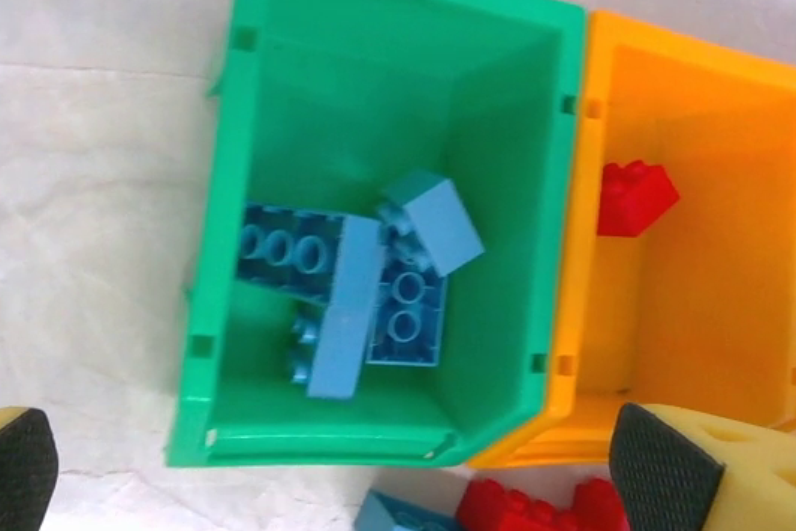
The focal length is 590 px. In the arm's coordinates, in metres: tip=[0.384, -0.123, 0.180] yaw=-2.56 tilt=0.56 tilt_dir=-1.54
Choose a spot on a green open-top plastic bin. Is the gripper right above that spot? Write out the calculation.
Green open-top plastic bin: at (225, 199)
Going straight down, the gripper lands at: (208, 307)
Error right in the image ≈ -0.006 m, ignoring height (the point only appears right of the landing spot because of the viewpoint)
Error up in the image ≈ 0.041 m
Image right, in the arm's axes = (cos(yaw), sin(yaw)) = (cos(-2.56), sin(-2.56)) = (-0.836, -0.549)
Image up, in the arm's axes = (-sin(yaw), cos(yaw)) = (0.549, -0.836)
Move = error right × image right + error up × image up = -0.006 × (-0.836, -0.549) + 0.041 × (0.549, -0.836) = (0.028, -0.031) m
New position = tip + move = (0.384, -0.123) + (0.028, -0.031) = (0.412, -0.154) m
Distance to move = √(0.028² + (-0.031)²) = 0.042 m
Lined up (within 0.02 m)? 0.042 ≥ 0.02, so no
